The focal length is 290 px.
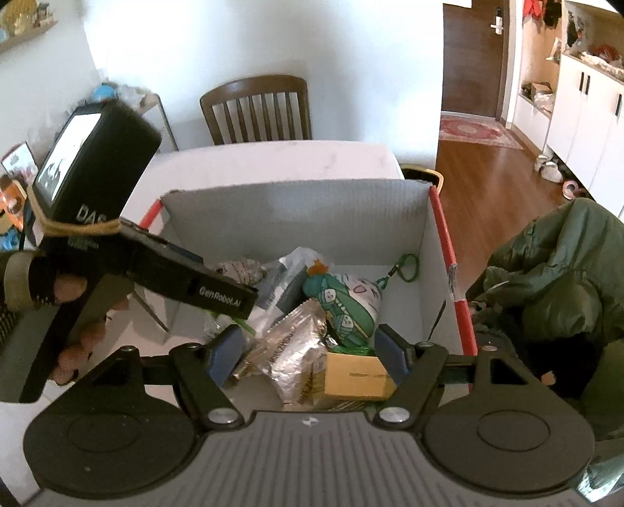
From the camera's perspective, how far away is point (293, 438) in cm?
4.8

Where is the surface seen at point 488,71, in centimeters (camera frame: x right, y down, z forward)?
(155.6, -162.9, 181.5)

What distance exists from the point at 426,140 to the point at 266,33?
31.43 inches

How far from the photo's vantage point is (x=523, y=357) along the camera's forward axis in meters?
0.416

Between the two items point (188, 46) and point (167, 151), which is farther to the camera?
point (167, 151)

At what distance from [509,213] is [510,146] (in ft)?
3.069

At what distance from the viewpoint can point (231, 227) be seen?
11.71 inches

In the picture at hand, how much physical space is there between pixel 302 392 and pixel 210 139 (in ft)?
4.155

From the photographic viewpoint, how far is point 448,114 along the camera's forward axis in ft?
7.173

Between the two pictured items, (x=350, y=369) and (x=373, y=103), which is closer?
(x=350, y=369)

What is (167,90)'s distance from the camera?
39.41 inches

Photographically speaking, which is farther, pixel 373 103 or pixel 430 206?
pixel 373 103

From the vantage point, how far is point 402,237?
10.99 inches

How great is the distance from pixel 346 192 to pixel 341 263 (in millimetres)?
84

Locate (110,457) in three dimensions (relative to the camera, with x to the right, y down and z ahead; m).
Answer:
(-0.038, 0.038, 0.034)

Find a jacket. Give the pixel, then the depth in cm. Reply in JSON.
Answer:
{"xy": [553, 273], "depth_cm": 37.8}

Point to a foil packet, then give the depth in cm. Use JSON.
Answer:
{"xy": [296, 351], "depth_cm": 22.4}

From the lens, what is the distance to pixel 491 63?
1742mm

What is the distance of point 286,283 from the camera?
0.253m
